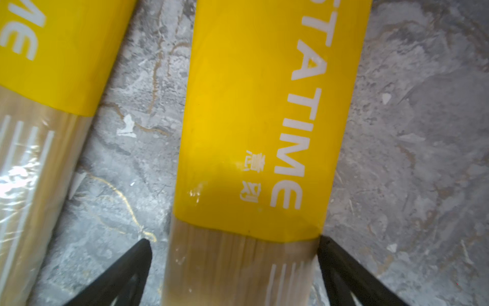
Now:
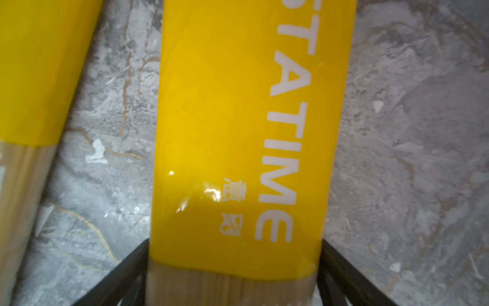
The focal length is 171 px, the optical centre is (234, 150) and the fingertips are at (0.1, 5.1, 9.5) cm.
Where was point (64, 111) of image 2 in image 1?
[102, 87]
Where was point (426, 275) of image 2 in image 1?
[419, 257]
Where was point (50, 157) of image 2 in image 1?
[87, 128]
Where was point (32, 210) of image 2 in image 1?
[69, 174]
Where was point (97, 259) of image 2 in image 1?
[122, 223]
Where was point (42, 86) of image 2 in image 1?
[87, 63]
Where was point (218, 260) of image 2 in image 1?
[235, 223]
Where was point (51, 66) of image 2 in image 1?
[96, 45]
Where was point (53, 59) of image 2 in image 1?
[98, 39]
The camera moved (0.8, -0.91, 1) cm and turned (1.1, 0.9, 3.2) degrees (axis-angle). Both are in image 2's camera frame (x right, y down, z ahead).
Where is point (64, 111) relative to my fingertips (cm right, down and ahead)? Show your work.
In image 1: (102, 87)
Lens distortion: small
With the camera's turn undone = (102, 87) rotated by (-1.1, -0.9, -3.2) degrees = (95, 98)
Parallax in x = 95 - 64 = 31 px
Pixels from centre = 95 - 234 = -139 px
Depth = (focal length × move right - pixels from centre × move ahead) / parallax = (171 × 0.8 - (-139) × 1) / 31 = (136.8 - (-139)) / 31 = 275.8 / 31 = 8.9 cm
Right of the camera = (x - centre x) × depth / focal length = (64 - 234) × 8.9 / 171 = -8.8 cm
Down from the camera = (y - centre y) × depth / focal length = (111 - 150) × 8.9 / 171 = -2.0 cm
Offset = (right, down, depth) - fingertips = (-8.8, -2.0, 8.9) - (0.1, 5.1, 9.5) = (-8.9, -7.1, -0.6) cm
Is that point where the fingertips would close? no
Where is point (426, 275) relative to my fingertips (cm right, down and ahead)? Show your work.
In image 1: (419, 257)
Lens distortion: small
With the camera's turn undone = (419, 257) rotated by (-1.1, -0.9, -3.2) degrees = (421, 249)
Parallax in y = 249 - 275 = -26 px
Pixels from centre = 249 - 150 = 99 px
Depth = (focal length × move down - pixels from centre × move ahead) / parallax = (171 × (-0.91) - 99 × 1) / (-26) = (-155.61 - 99) / (-26) = -254.61 / (-26) = 9.8 cm
Right of the camera ≈ 11.0 cm
Down from the camera ≈ 6.6 cm
Offset = (right, down, depth) - fingertips = (11.0, 6.6, 9.8) - (0.1, 5.1, 9.5) = (10.9, 1.5, 0.3) cm
Is that point where the fingertips would close? no
